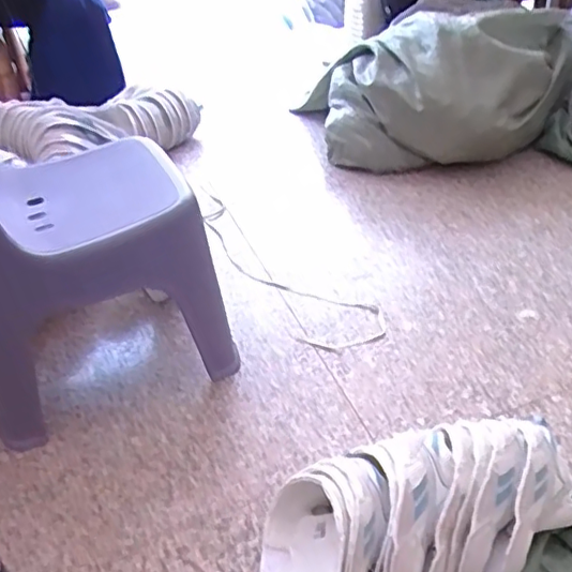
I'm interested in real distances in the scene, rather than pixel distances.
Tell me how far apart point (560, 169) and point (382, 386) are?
0.938 m

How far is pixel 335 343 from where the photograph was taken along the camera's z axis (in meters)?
1.172

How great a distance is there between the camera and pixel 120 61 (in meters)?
2.294

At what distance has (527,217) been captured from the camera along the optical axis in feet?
4.904

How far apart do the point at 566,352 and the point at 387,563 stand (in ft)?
1.928

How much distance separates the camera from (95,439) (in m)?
0.993

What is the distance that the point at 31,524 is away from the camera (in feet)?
2.866

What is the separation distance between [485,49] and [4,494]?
143.1 cm

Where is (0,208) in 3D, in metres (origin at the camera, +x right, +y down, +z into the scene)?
(-0.419, -0.114, 0.923)

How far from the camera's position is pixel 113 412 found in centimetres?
103.5

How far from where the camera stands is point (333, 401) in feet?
3.493

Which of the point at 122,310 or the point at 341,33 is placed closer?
the point at 122,310

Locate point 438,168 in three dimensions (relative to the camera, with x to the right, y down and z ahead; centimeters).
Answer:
(40.2, -30.9, 168.9)

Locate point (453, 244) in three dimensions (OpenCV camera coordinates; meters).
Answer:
(0.372, -0.092, 1.423)

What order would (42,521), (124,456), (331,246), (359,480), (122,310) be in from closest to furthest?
(359,480) < (42,521) < (124,456) < (122,310) < (331,246)

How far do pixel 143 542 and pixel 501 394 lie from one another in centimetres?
61.6

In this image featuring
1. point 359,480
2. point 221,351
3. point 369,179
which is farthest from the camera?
point 369,179

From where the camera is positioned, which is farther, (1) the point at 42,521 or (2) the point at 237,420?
(2) the point at 237,420

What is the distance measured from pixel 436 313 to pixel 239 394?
1.369ft

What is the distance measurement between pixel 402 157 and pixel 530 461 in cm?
104.0

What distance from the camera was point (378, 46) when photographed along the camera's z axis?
171.6 cm

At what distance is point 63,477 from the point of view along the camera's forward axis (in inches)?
36.78

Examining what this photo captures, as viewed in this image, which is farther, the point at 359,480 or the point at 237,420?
the point at 237,420
